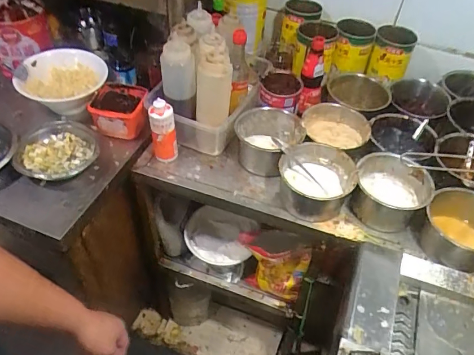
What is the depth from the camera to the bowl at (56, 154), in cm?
93.4
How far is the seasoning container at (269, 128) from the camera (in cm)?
97.4
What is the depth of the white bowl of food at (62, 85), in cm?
102.9
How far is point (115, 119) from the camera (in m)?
0.95
